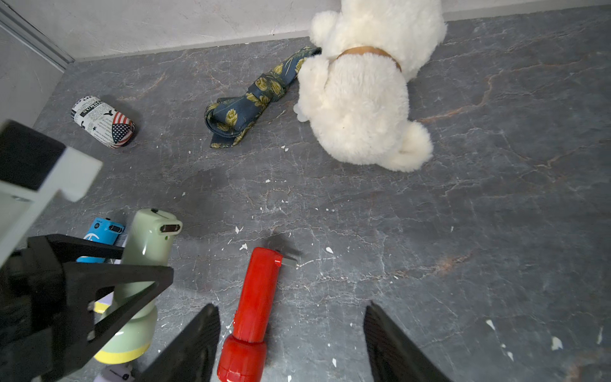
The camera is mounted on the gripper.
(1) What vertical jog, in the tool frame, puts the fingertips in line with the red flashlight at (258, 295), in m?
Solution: Down by 0.104 meters.
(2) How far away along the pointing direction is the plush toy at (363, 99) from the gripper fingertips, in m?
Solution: 0.148 meters.
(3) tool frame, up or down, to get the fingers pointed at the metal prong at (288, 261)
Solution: Down.
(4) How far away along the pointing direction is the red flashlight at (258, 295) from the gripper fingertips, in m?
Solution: 0.093 meters.
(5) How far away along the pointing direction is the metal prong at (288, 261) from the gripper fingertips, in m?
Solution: 0.121 meters.
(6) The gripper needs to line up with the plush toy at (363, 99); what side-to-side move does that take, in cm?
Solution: Right by 6.2 centimeters.
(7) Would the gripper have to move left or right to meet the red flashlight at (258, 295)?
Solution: Left.
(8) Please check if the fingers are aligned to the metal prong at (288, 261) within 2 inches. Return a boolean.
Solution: False
